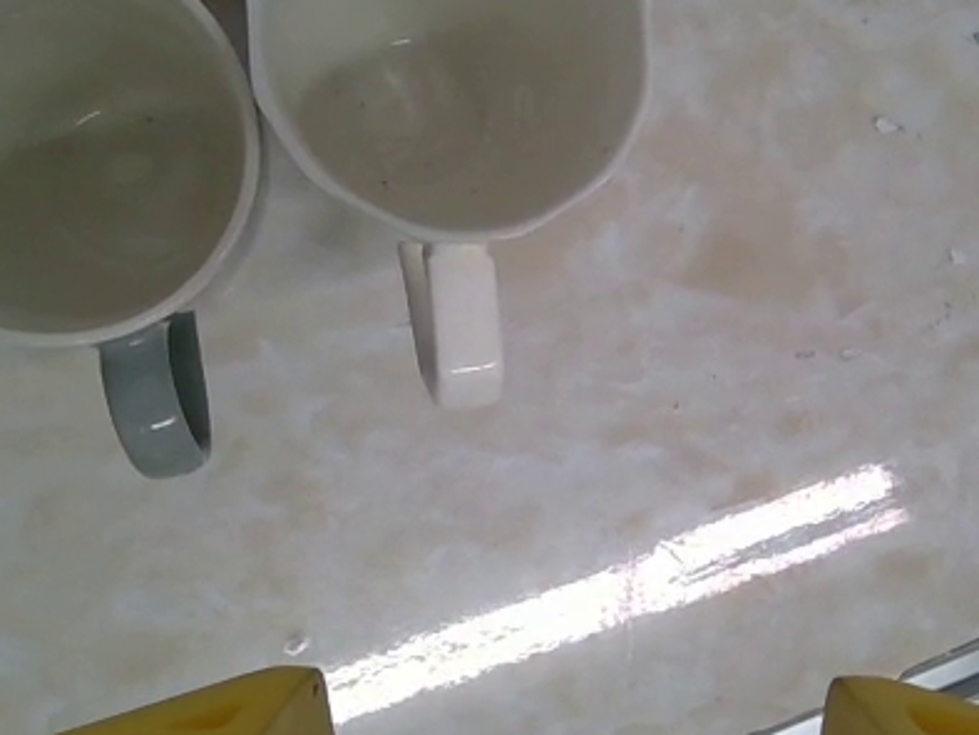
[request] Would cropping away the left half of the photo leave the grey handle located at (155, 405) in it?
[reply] no
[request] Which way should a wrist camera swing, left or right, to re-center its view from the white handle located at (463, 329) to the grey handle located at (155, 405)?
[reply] left
